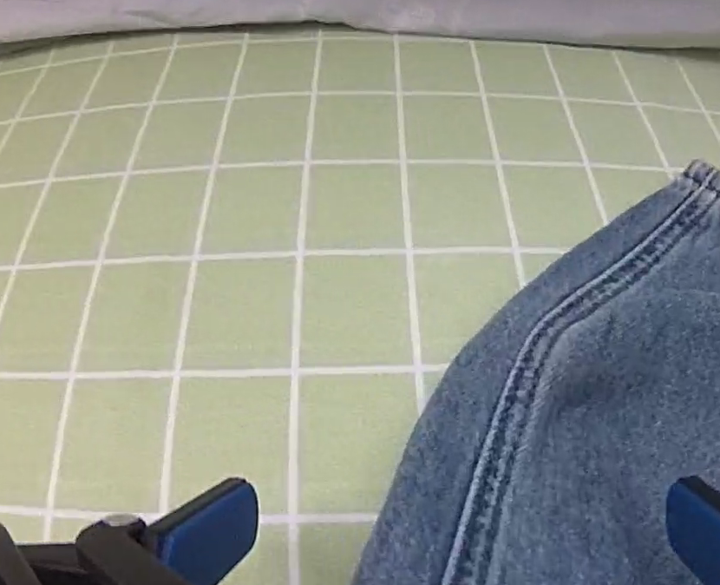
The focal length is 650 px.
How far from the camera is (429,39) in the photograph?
315 millimetres

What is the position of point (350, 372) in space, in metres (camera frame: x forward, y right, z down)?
(0.200, -0.003, 0.025)

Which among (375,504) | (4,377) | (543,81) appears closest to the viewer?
(375,504)

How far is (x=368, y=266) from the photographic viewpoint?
225 millimetres

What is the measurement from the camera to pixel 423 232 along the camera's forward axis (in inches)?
9.23

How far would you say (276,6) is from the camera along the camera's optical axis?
31.2cm

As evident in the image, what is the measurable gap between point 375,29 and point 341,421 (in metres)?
0.217

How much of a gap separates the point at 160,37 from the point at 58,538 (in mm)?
258

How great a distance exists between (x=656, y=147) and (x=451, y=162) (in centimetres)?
9.7

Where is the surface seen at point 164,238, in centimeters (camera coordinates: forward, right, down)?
(23.5, -7.4, -2.0)

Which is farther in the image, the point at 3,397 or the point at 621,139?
the point at 621,139

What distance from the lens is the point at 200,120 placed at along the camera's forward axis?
276mm

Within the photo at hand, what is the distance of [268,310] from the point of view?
0.214 meters

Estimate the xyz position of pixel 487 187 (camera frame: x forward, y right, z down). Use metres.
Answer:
(0.248, 0.049, -0.042)

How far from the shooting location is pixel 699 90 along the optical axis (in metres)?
0.296

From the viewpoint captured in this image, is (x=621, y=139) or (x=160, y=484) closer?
(x=160, y=484)

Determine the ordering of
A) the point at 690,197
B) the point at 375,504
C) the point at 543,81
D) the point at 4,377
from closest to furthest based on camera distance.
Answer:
the point at 375,504 → the point at 4,377 → the point at 690,197 → the point at 543,81

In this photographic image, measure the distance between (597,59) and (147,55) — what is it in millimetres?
234

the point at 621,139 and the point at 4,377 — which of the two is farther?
the point at 621,139

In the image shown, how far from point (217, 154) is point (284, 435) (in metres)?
0.129

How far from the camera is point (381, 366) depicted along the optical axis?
0.201 meters

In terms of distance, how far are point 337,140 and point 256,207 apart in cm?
4.9

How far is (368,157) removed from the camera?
0.258m
